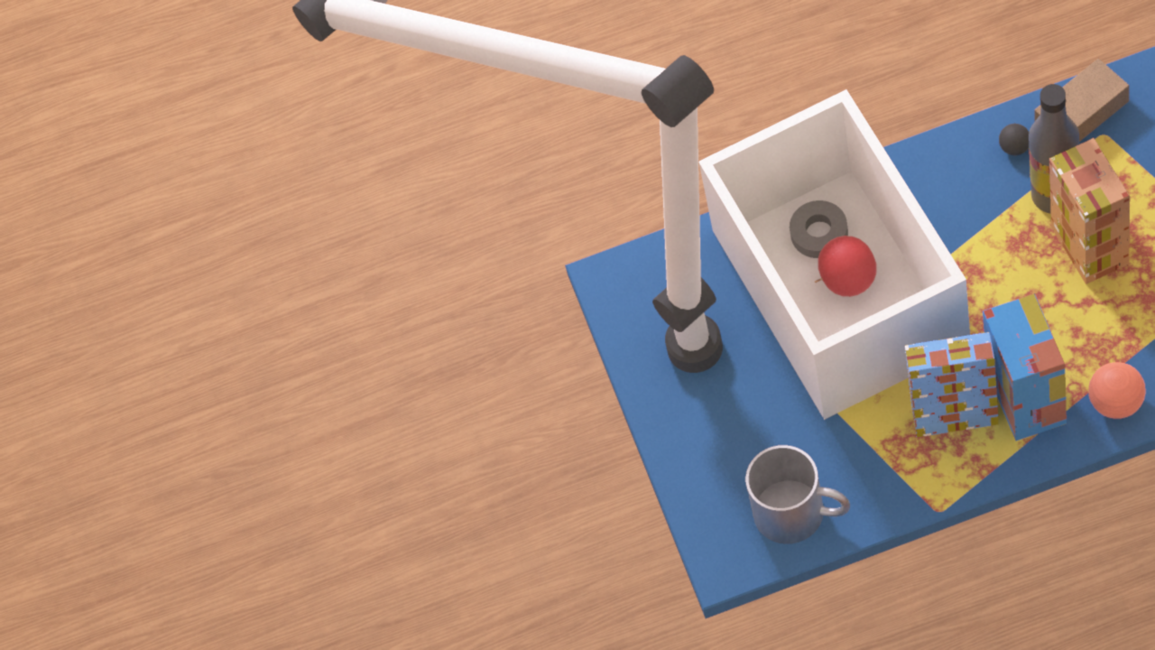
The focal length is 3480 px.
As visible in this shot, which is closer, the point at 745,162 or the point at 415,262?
the point at 745,162

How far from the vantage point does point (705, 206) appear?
5.322 meters

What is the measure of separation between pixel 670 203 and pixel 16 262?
1.875 meters

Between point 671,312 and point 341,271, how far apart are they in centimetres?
133.2

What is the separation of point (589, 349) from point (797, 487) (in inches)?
44.31

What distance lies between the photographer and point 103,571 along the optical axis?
16.956ft

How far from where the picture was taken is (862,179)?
4294 millimetres

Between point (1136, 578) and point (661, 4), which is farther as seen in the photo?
point (661, 4)

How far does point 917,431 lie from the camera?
13.598 ft

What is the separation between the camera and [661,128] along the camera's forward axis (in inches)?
144.96

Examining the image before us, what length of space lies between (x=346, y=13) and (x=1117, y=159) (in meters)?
1.016

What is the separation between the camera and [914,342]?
412.8cm

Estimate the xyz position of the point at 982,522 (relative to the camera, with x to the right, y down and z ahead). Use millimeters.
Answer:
(583, 284, 5015)

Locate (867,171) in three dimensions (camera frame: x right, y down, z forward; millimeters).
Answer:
(354, -186, 4242)

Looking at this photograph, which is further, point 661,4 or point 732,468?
point 661,4

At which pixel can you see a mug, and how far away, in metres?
(789, 495), 4.141 metres

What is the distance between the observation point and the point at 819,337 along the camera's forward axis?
4235mm

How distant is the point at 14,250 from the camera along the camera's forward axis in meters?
5.451
